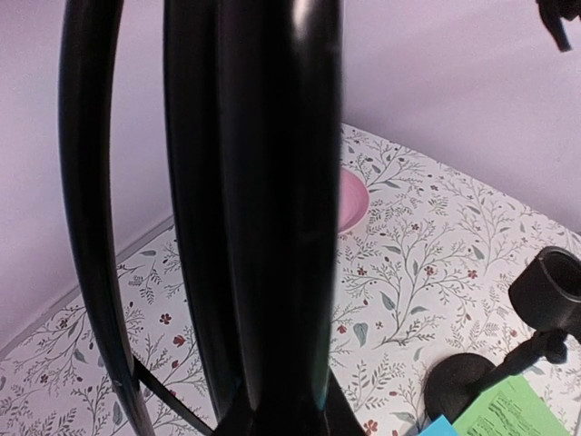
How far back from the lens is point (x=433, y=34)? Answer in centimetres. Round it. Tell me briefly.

Point (x=433, y=34) sits 52 centimetres from the camera.

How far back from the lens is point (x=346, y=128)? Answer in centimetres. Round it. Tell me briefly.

Point (x=346, y=128) sits 73 centimetres from the camera.

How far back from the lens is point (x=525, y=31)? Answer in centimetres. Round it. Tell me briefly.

Point (x=525, y=31) sits 39 centimetres from the camera.

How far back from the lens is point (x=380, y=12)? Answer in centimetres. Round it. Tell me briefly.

Point (x=380, y=12) sits 56 centimetres from the camera.

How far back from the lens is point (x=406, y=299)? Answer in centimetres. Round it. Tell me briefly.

Point (x=406, y=299) sits 40 centimetres from the camera.

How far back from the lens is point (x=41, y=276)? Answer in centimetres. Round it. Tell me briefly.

Point (x=41, y=276) sits 36 centimetres from the camera.

